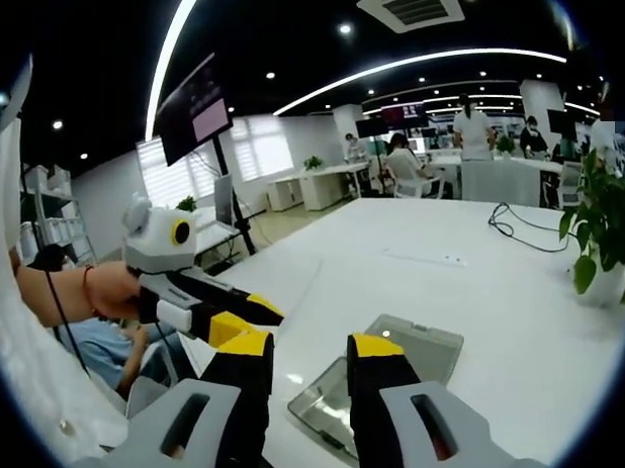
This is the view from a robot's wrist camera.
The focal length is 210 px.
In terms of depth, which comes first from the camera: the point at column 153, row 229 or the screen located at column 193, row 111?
The closer one is the point at column 153, row 229.
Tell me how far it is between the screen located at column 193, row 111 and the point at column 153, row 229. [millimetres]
approx 852 mm
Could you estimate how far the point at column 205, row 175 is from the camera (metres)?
4.489 m, roughly.
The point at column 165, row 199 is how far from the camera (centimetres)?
395.3 cm, roughly.
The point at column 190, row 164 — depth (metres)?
I'd estimate 4.251 m.
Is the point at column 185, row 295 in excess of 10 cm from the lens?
yes
